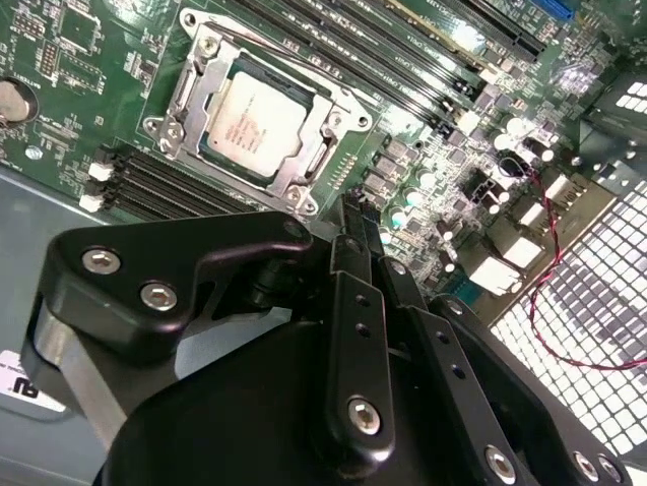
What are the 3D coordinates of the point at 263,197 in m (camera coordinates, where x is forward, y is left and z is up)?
(0.227, 0.034, 0.026)

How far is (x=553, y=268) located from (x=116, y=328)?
20.3cm

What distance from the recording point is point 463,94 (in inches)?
7.43

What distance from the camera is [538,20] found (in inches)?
7.13

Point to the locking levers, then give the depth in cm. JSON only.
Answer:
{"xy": [184, 85], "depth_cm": 19.2}

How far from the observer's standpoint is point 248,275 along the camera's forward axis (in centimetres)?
10.9

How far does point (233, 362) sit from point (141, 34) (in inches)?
7.04

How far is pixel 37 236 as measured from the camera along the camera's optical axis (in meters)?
0.199

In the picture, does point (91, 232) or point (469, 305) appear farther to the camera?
point (469, 305)

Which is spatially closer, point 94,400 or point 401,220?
point 94,400

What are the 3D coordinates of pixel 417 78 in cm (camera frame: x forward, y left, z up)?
(19.2, -4.5, 7.9)

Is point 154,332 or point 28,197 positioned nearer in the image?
point 154,332

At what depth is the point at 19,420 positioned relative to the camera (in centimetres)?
13.5

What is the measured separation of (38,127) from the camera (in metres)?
0.209

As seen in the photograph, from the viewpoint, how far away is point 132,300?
0.224 feet

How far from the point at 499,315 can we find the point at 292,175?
0.137m

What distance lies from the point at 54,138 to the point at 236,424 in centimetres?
21.5

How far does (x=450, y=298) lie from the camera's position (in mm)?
127
